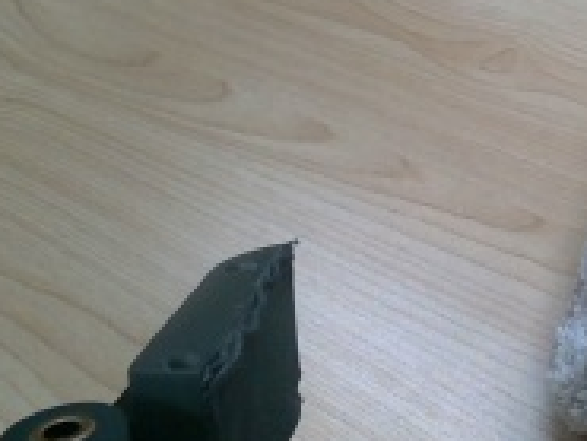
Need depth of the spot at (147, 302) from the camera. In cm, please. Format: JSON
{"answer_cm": 23.3}
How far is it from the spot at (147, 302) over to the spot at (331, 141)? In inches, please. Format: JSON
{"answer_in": 3.3}
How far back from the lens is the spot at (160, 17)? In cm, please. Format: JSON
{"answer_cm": 31.6}
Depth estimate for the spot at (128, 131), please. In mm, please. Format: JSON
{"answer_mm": 280}
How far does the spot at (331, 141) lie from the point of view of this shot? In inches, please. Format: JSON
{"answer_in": 9.8}
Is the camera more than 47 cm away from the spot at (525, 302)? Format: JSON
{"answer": false}
